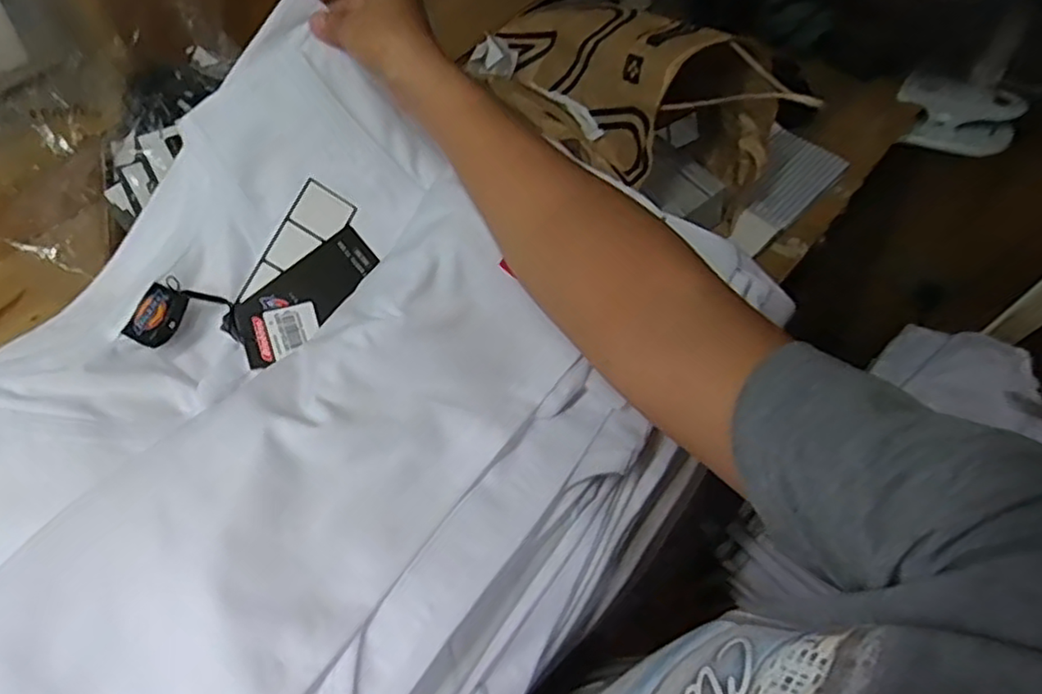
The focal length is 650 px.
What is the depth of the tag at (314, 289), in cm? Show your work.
Endpoints: (241, 343), (373, 251)
True size ~ 10.8 cm
Size in the image = sqrt((373 - 241)**2 + (343 - 251)**2) = 161 px
Distance = focal length * true size / size in the image = 650 * 10.8 / 161 = 43.6 cm
